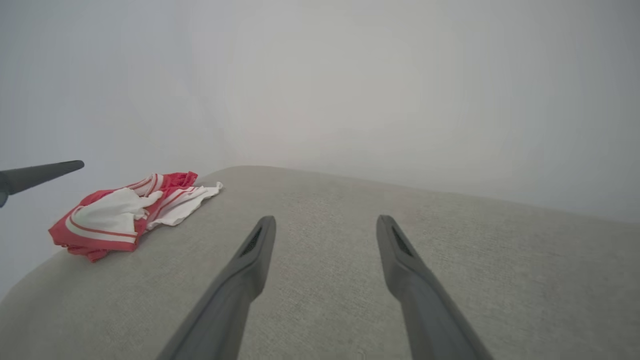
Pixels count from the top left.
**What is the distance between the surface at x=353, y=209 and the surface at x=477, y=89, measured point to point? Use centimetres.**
about 30.1cm

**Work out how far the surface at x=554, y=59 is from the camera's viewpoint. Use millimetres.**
about 345mm

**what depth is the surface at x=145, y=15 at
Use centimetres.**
about 75.0cm

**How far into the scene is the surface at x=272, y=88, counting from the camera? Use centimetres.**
about 66.4cm

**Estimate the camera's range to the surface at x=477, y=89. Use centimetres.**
about 41.4cm

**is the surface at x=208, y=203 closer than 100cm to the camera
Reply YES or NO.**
YES

